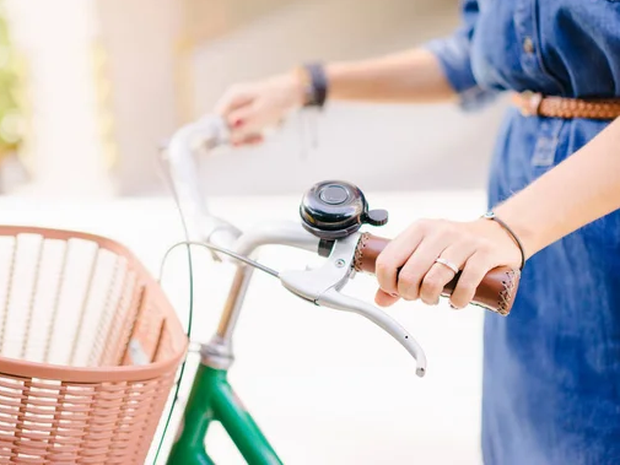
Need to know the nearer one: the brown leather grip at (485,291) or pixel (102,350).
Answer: The brown leather grip at (485,291).
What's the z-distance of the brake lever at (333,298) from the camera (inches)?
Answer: 34.8 in.
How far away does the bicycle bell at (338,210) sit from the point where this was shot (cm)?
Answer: 89.8 cm.
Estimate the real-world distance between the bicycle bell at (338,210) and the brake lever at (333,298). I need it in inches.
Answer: 2.6 in.
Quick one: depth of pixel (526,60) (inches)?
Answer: 43.6 in.
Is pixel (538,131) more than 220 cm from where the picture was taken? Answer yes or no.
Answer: No.
